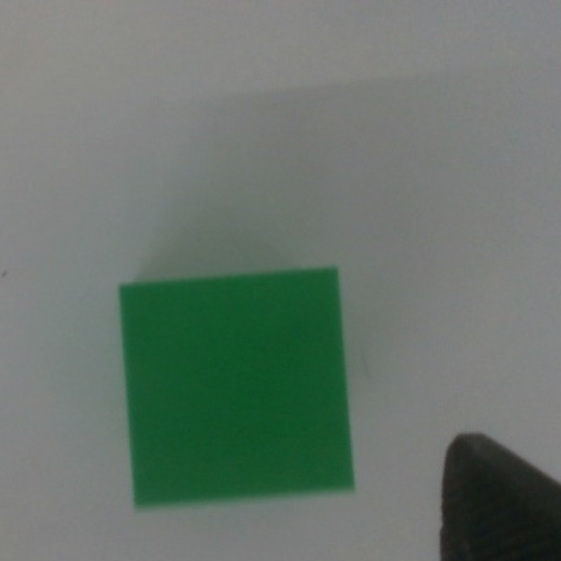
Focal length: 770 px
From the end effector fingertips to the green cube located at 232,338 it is 5.6 centimetres.
